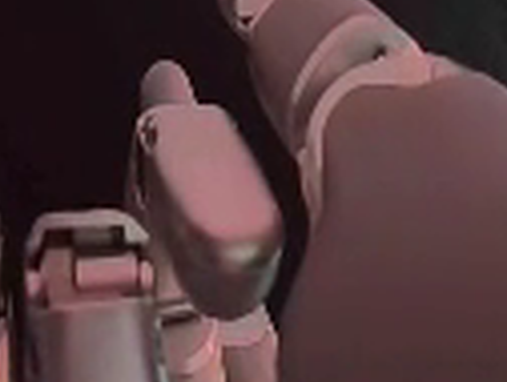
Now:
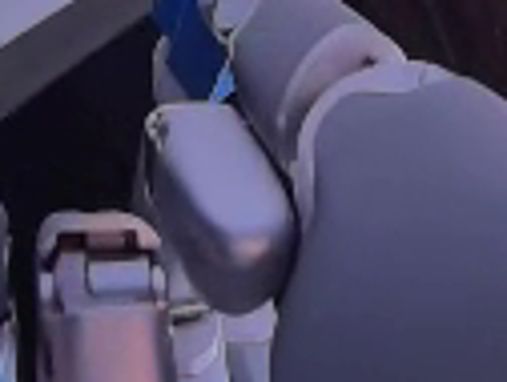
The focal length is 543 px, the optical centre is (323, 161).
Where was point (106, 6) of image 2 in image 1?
out of view
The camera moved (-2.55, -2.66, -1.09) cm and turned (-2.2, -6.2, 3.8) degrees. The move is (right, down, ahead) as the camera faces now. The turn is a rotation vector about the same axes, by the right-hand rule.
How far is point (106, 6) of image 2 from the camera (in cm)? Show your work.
In image 1: out of view, so can't triangulate
Estimated depth ~ 24.1 cm
